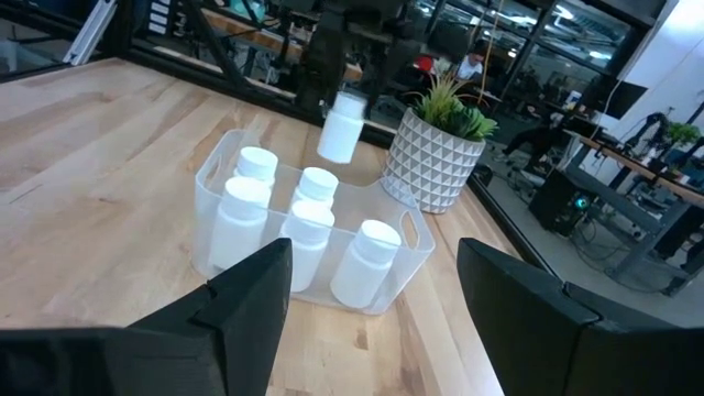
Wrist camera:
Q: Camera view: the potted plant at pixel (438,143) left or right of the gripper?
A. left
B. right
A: B. right
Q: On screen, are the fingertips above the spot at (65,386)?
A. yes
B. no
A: A. yes
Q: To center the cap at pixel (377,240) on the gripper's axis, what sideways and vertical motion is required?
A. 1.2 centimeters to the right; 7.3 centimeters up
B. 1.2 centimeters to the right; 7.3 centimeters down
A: B. 1.2 centimeters to the right; 7.3 centimeters down
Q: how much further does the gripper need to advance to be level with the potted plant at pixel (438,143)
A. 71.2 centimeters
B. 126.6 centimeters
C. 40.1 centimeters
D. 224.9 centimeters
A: C. 40.1 centimeters
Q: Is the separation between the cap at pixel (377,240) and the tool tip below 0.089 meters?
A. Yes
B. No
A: B. No
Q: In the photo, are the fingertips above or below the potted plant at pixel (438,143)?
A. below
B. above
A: A. below
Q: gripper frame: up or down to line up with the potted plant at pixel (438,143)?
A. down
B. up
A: A. down
